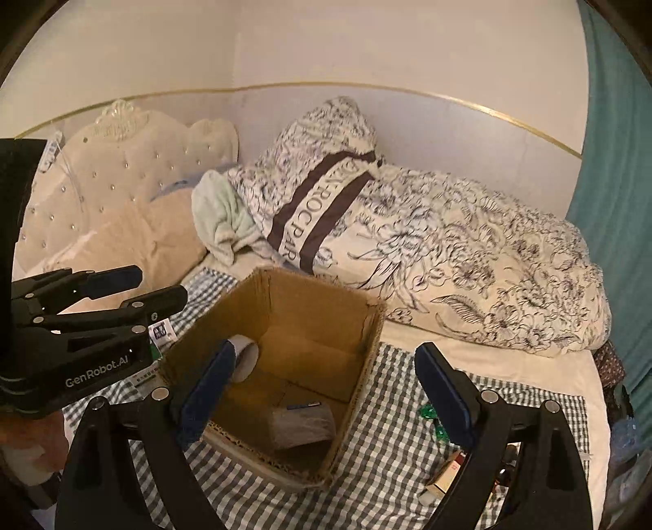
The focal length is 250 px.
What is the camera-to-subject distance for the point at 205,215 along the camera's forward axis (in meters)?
0.640

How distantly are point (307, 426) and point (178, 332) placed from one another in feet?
1.103

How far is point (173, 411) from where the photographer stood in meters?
0.063

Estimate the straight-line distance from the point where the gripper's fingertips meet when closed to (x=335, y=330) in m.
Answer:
0.319

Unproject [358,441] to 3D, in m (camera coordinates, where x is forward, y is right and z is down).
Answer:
(0.321, 0.050, 0.254)

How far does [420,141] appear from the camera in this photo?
0.986 metres

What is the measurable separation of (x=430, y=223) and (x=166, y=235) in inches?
26.41

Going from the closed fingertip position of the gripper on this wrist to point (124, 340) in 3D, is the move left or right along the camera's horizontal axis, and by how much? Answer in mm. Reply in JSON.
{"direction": "left", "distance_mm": 85}

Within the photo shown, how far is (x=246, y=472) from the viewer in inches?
10.43

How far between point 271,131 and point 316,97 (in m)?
0.362

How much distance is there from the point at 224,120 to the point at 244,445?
1.727 meters

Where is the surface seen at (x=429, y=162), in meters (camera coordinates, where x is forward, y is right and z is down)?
(1.012, 0.481, -0.519)

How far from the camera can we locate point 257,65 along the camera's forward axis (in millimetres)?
1125

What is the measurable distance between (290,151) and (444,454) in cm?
86.7

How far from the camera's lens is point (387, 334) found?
0.519 metres

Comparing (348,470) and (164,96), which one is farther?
(164,96)

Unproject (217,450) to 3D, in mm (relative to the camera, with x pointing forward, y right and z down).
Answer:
(279, -159, 260)

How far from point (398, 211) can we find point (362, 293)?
0.265 m

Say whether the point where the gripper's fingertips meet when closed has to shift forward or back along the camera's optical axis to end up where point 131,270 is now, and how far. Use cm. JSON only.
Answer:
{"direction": "forward", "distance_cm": 2.7}

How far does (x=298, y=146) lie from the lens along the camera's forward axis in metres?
0.716

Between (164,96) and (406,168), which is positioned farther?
(164,96)

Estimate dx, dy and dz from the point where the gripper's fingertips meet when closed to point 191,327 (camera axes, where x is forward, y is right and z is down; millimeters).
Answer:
(170, -181, 36)

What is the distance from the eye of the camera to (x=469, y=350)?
0.481 meters

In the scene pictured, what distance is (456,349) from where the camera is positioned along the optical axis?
48.5 cm

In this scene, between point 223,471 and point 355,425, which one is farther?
point 355,425

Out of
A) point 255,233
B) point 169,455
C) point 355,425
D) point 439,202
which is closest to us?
point 169,455

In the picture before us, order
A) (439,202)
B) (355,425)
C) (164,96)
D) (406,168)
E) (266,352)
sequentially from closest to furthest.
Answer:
(355,425) < (266,352) < (439,202) < (406,168) < (164,96)
